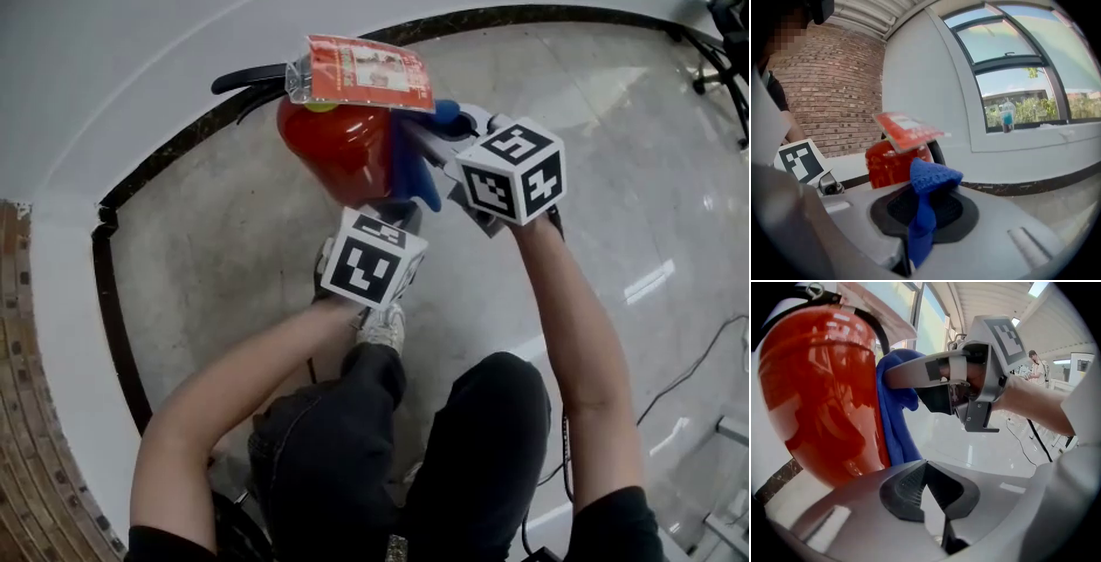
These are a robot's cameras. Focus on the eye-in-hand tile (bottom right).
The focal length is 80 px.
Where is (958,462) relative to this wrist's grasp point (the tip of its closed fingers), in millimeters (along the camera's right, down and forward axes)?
(167, 165, 272)

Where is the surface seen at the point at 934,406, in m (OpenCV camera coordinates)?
(0.018, -0.025, 0.148)

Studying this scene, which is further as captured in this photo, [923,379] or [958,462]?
[958,462]

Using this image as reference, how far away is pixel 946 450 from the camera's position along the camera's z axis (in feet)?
1.465

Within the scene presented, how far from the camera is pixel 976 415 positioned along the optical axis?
11.2 centimetres

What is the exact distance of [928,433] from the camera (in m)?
0.560

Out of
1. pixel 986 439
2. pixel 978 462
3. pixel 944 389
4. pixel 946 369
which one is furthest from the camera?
pixel 986 439

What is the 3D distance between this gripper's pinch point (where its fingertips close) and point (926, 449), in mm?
348

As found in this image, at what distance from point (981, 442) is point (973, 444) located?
8.1 centimetres

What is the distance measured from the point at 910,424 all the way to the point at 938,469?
23.22 inches

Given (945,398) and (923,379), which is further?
(945,398)

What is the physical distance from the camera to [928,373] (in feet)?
0.317

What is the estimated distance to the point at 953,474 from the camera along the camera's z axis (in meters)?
0.055

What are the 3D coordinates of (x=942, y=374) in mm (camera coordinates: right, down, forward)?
(23, -60, 99)

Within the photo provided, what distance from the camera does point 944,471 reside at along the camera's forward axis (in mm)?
61

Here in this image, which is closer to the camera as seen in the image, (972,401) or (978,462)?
(972,401)

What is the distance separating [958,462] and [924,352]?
1898mm

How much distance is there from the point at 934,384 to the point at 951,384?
2.5 centimetres

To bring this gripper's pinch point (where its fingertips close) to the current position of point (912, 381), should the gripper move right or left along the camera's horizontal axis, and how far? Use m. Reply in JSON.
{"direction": "left", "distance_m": 0.025}

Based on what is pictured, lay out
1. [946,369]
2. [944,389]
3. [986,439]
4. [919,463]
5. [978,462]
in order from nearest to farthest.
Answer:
[919,463]
[946,369]
[944,389]
[978,462]
[986,439]

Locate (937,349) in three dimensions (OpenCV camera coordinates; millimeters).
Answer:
(327, -1836, 1743)

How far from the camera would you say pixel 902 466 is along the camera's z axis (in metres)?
0.067

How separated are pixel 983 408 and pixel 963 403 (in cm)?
3.1

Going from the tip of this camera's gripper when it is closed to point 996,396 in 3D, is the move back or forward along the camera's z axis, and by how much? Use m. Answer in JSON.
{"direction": "back", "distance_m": 0.024}

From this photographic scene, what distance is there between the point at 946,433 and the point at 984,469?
335mm

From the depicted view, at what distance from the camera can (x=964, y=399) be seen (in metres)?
0.116

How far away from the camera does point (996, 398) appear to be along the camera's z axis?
87 mm
